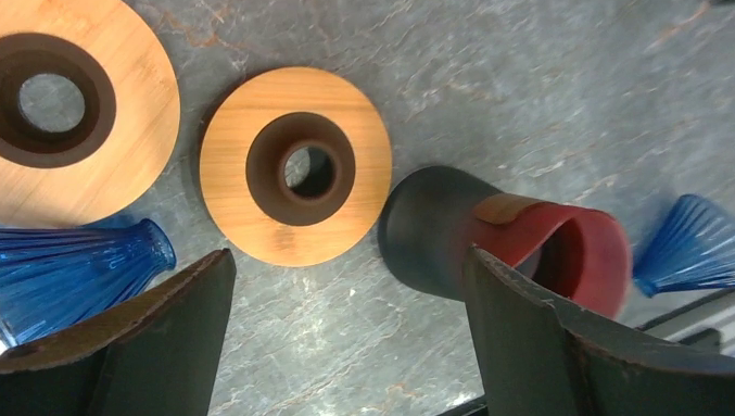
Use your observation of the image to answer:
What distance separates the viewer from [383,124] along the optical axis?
30.0 cm

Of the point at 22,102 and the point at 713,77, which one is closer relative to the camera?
the point at 22,102

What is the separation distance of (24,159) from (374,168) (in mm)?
187

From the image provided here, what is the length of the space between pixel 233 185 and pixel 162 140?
4.7 cm

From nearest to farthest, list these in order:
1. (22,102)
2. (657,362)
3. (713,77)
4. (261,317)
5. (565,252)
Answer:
(657,362) → (22,102) → (565,252) → (261,317) → (713,77)

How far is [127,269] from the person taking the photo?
229 mm

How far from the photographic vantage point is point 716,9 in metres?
0.439

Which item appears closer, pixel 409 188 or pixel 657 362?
pixel 657 362

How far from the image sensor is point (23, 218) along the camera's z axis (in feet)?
0.701

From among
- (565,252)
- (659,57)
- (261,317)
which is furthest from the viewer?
(659,57)

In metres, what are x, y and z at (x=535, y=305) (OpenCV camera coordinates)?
(0.034, 0.020, 0.096)

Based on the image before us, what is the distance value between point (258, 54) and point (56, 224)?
0.459 feet

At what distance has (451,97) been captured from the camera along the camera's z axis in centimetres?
33.2

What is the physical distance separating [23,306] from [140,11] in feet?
0.513

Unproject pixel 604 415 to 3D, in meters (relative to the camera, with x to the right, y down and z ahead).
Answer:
(0.034, 0.030, 0.068)

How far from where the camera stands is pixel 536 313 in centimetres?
9.3

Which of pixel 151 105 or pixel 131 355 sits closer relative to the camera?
pixel 131 355

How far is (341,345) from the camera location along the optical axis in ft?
1.079

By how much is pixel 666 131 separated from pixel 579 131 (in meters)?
0.113

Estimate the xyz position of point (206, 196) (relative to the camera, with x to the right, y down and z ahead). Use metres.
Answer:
(-0.090, -0.007, 0.260)

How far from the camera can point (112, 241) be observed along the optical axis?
0.227m

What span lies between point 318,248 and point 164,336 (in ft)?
0.668

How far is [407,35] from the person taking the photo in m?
0.310
